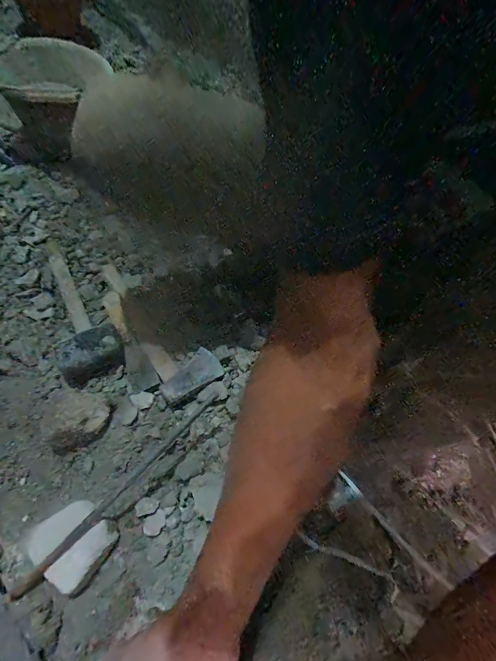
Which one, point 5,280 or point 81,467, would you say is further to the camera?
point 5,280

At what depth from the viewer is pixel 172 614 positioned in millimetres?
357

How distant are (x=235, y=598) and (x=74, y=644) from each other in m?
0.177

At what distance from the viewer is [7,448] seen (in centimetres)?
46.2

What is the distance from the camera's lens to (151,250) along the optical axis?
2.274 feet

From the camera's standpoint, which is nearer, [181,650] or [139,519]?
[181,650]

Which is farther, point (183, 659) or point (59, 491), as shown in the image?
point (59, 491)

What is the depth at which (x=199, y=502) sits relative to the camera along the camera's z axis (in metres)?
0.425

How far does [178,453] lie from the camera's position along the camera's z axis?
45.5 cm

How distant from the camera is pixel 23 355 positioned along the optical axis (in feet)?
1.710

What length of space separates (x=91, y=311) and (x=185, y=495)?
0.359 m

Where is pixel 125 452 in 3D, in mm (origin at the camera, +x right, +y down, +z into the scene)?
(-173, 173, 452)

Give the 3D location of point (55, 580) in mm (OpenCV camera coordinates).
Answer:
(-223, 291, 371)

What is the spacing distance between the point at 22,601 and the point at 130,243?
604 millimetres

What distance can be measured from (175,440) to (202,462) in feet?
0.164

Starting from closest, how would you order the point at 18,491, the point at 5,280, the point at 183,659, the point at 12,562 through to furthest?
the point at 183,659, the point at 12,562, the point at 18,491, the point at 5,280

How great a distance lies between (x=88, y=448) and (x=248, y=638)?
0.306 meters

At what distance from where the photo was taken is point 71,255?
656mm

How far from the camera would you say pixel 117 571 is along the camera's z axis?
38.5cm

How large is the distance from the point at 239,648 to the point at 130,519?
0.188 meters

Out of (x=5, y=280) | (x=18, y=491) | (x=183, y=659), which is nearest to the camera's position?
(x=183, y=659)

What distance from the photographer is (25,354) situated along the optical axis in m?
0.521

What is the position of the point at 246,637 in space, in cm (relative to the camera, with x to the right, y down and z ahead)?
(-0.2, 31.3, 32.7)
